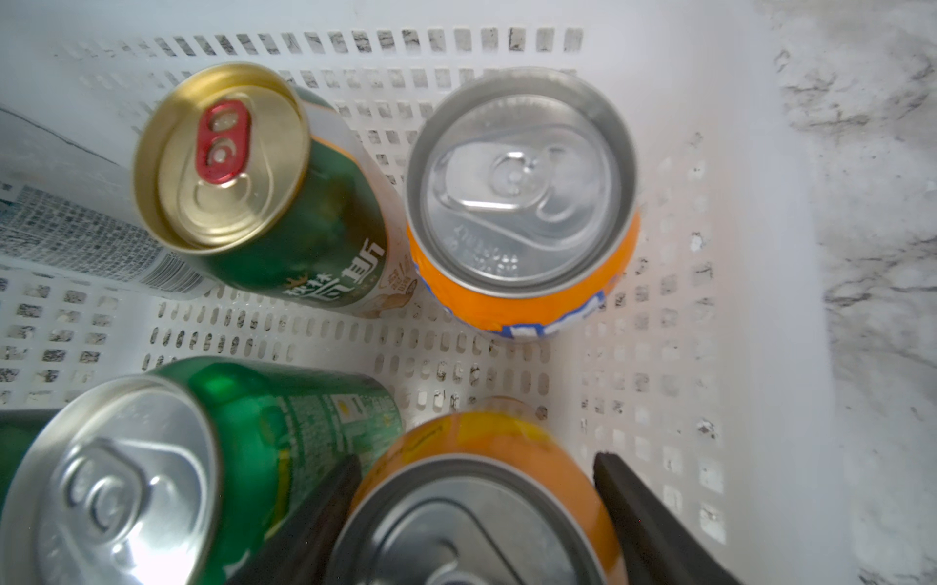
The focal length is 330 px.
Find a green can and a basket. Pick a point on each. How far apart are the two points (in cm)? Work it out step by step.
Green can: at (265, 193), depth ≈ 8.3 cm
Basket: at (688, 380), depth ≈ 9.5 cm
Difference across the image ≈ 12.5 cm
Depth difference = 9.5 − 8.3 = 1.2 cm
Distance = √(difference across the image² + depth difference²) = √(12.5² + 1.2²) = 12.6 cm
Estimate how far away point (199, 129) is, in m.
0.090
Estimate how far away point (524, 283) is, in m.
0.071
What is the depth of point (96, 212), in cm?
13.8
